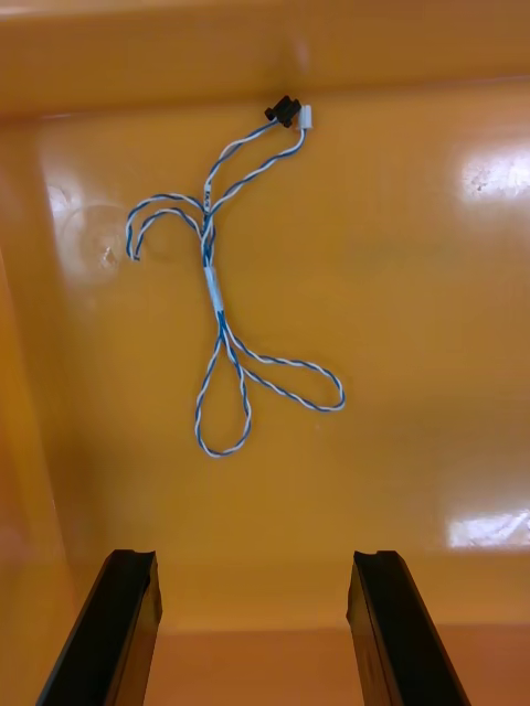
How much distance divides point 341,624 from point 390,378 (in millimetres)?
144

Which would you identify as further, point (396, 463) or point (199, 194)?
point (396, 463)

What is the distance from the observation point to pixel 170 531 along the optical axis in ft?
0.74

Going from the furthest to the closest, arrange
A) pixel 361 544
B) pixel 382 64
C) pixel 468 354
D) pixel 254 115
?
pixel 361 544 → pixel 468 354 → pixel 254 115 → pixel 382 64

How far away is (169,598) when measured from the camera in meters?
0.24

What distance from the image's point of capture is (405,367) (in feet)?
0.66

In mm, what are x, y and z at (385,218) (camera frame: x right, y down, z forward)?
(55, -57, 184)

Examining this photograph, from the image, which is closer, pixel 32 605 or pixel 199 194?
pixel 199 194

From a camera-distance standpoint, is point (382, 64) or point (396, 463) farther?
point (396, 463)

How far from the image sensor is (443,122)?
0.17 meters

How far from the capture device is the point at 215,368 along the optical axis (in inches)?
7.99

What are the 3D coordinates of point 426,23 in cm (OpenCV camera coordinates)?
(5.2, -10.0, 13.1)

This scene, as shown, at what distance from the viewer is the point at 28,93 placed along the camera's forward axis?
0.517 feet

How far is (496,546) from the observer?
0.732ft

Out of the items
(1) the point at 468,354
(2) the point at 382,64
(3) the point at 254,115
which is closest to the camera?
(2) the point at 382,64

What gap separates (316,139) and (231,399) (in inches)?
4.69

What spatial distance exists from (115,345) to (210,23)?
0.13m

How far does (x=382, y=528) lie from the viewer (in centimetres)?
22.2

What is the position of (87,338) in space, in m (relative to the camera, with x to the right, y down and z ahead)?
(-0.078, -0.007, 0.201)

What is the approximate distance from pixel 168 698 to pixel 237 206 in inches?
9.52

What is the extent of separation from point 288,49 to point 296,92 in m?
0.03

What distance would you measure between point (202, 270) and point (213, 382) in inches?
2.03

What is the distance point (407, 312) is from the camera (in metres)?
0.19
